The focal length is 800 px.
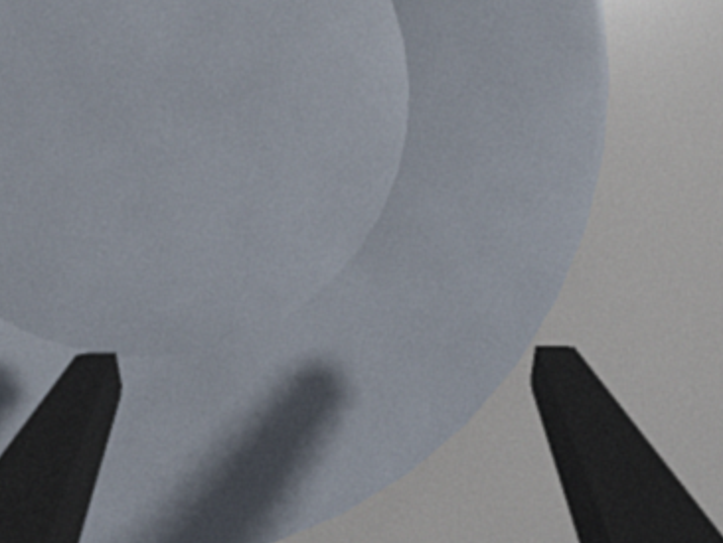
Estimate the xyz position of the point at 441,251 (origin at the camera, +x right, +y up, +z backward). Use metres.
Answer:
(0.018, 0.005, -0.185)

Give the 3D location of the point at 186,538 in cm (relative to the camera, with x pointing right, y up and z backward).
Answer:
(-3.8, -5.8, -17.9)

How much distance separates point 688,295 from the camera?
214mm

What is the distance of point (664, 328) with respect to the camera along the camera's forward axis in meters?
0.215

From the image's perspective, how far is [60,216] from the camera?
169mm

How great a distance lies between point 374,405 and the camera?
0.609 feet

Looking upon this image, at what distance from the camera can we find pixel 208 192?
0.175 m

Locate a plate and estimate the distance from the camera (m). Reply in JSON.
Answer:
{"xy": [133, 107], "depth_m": 0.168}

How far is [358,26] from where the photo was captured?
17.5 centimetres

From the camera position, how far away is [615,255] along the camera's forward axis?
20.7cm

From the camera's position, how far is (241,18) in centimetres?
16.9
